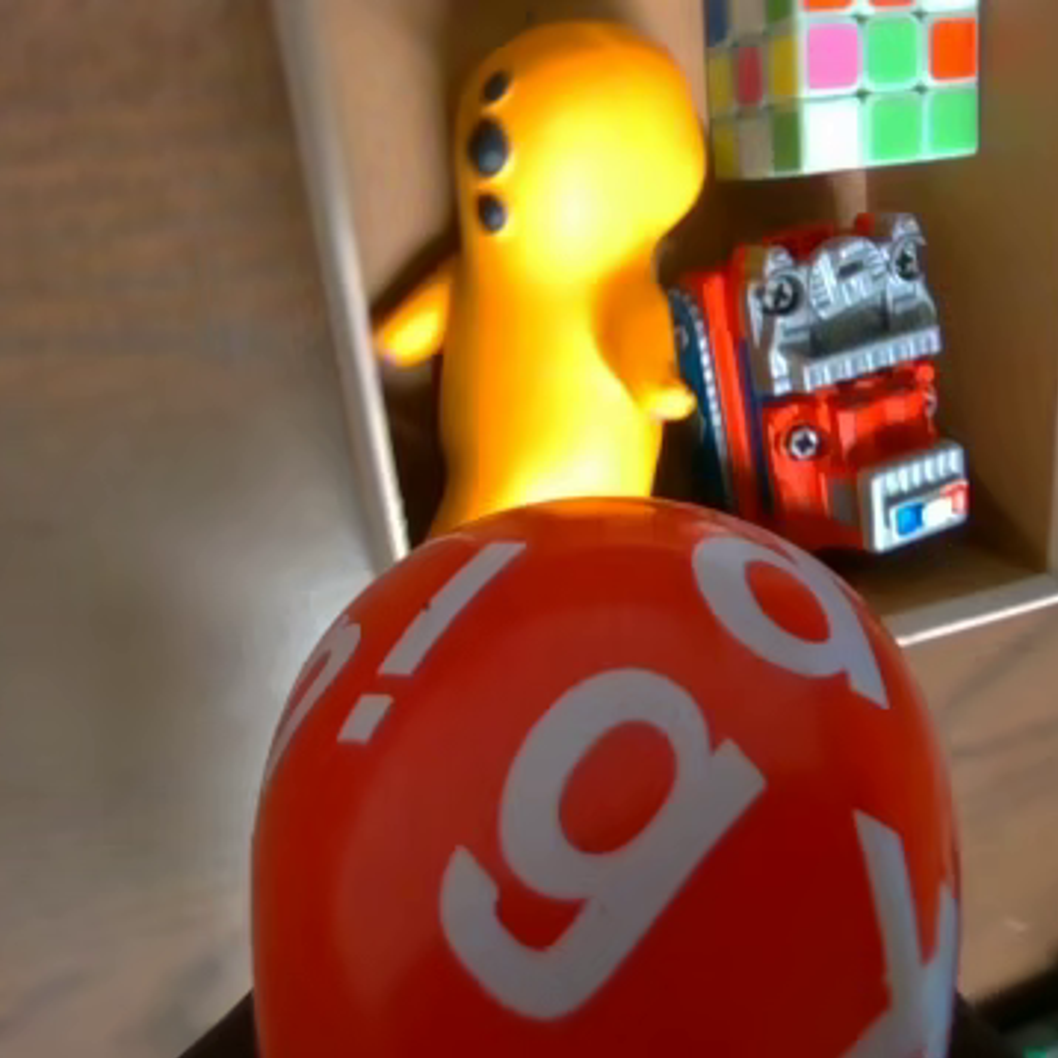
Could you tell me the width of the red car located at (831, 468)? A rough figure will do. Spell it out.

seven centimetres

